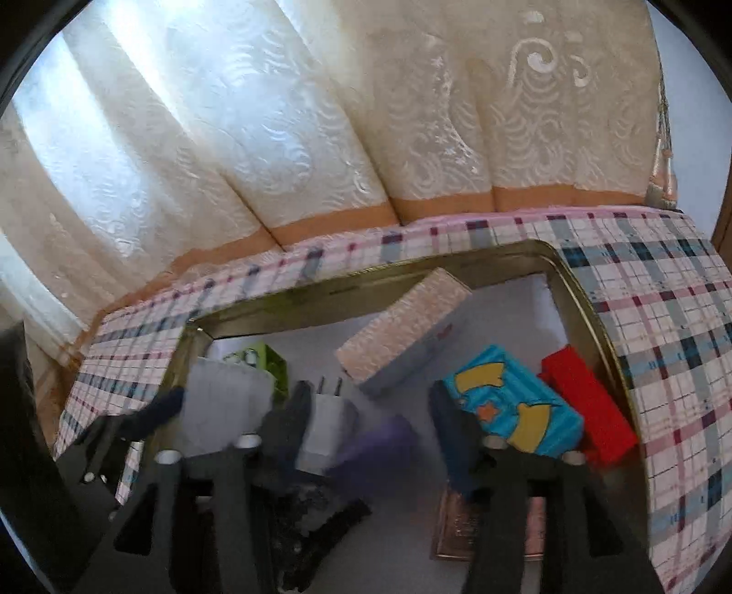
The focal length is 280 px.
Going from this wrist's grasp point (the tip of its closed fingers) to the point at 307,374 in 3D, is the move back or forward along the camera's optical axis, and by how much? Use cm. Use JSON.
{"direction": "forward", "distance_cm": 6.2}

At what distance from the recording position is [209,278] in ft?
1.159

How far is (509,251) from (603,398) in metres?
0.105

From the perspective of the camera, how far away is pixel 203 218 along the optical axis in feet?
0.928

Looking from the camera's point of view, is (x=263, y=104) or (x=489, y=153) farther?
(x=489, y=153)

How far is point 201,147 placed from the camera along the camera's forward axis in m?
0.210

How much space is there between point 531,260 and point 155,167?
1.200ft

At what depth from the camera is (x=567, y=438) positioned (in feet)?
0.249

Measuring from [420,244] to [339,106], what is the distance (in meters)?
0.145

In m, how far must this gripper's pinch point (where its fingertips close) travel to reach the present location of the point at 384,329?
0.033

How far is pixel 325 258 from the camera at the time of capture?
0.284 meters

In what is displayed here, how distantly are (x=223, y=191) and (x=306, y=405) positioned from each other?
0.266 metres

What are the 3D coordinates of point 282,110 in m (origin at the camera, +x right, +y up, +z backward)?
(-0.071, 0.169, -0.178)

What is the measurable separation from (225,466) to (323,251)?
0.253m

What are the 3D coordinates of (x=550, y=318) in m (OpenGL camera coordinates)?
(0.114, -0.002, -0.152)

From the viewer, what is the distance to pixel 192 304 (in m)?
0.330

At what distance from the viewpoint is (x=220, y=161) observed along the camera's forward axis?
0.225 m

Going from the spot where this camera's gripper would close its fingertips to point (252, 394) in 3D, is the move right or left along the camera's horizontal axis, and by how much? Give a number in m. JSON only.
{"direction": "left", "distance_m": 0.065}

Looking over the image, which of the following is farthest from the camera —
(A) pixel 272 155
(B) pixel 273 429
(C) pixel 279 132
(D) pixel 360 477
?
(A) pixel 272 155

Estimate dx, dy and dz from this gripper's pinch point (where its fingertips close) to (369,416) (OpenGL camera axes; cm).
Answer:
(-0.1, -2.4, -3.2)

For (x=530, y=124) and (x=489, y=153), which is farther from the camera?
(x=489, y=153)

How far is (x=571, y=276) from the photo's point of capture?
124mm

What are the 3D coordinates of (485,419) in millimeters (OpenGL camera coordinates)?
(47, -42, -101)

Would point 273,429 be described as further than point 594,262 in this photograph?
No

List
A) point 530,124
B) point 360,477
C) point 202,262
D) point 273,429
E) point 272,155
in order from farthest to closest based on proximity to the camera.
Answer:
point 202,262
point 272,155
point 530,124
point 360,477
point 273,429

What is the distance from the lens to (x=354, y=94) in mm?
178

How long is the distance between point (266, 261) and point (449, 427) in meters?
0.297
